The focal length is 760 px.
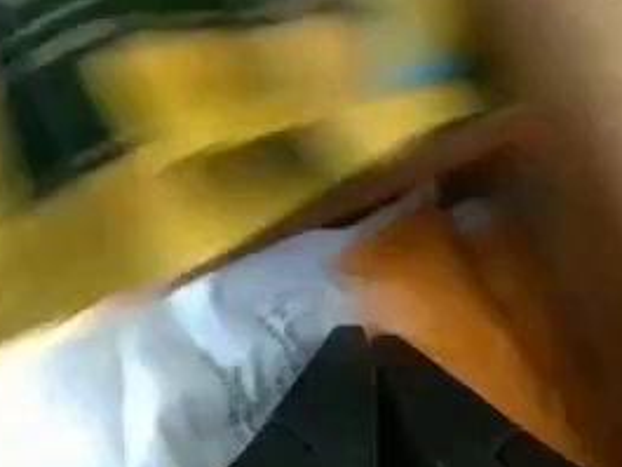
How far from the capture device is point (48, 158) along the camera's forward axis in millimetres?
99

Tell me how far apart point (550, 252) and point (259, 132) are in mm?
66

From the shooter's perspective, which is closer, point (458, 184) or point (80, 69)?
point (80, 69)

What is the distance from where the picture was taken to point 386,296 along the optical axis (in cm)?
12.1

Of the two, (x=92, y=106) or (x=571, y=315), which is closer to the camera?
(x=92, y=106)

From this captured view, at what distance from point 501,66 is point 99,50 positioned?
7.1cm

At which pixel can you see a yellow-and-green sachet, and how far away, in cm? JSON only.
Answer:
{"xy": [165, 64], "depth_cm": 9.9}

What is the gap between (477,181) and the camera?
0.138 m

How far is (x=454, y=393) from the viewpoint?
0.276 feet

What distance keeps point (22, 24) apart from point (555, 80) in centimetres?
8.7

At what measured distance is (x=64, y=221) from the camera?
10.1 cm

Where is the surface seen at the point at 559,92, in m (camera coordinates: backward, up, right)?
(-0.133, 0.025, 0.043)

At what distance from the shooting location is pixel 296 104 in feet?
0.338

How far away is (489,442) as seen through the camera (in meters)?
0.072

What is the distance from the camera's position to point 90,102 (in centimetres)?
9.8

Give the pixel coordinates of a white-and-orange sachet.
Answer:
(235, 355)

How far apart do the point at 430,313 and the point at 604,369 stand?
44 millimetres

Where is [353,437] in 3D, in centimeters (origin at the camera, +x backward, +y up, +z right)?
(-7.3, -1.9, 0.4)
